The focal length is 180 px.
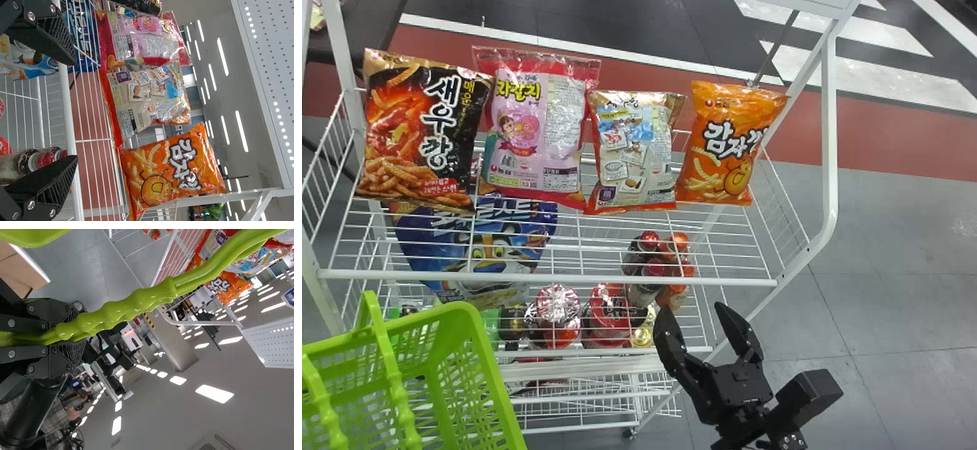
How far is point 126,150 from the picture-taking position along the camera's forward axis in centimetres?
41.8

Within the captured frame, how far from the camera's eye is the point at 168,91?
408 mm

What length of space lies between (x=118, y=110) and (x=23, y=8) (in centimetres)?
29.2

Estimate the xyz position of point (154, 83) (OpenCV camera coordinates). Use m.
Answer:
(0.013, -0.056, 0.398)

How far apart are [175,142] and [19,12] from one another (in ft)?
1.205

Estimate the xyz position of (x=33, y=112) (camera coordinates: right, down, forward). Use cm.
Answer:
(-35.9, 1.1, 55.9)

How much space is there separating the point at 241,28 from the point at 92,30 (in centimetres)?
37.8

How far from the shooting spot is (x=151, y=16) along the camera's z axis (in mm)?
468

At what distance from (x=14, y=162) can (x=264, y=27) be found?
62.6 centimetres

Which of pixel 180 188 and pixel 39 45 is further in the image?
pixel 180 188

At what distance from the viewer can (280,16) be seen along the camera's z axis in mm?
439

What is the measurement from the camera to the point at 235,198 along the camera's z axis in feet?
1.386

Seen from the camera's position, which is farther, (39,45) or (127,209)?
(127,209)

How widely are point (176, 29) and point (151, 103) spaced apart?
0.246 meters

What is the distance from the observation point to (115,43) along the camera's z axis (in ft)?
1.335

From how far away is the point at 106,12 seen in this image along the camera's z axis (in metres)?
0.433

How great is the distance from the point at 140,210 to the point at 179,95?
0.274 metres

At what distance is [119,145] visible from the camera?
0.396 metres

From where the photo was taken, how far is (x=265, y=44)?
43.7 centimetres

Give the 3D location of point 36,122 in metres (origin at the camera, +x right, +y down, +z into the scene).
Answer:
(-0.347, 0.040, 0.557)
